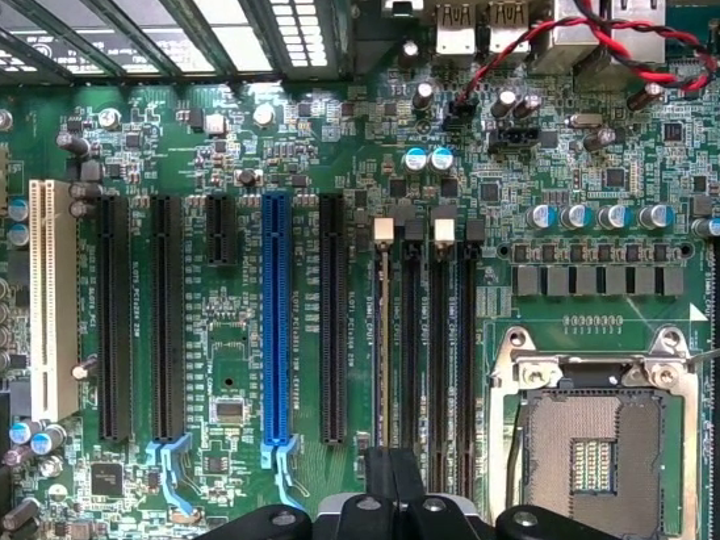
1. What's the camera's distance to the point at column 195, row 531? Tell me briefly.
Looks like 7.6 inches.
2. Can you tell how far the point at column 283, row 456 is from the camera? Tell me briefly.
The camera is 7.1 inches from the point at column 283, row 456.
3. How far apart, point to point, are the point at column 321, row 19 and the point at column 195, row 531? Tell me briefly.
I'd say 7.3 inches.
4. How far is the point at column 180, row 514 to the point at column 283, row 456? Tell me briefly.
Roughly 2.0 inches.
5. Say whether the point at column 273, row 379 is located less than 10 inches from the camera that shot this.
yes
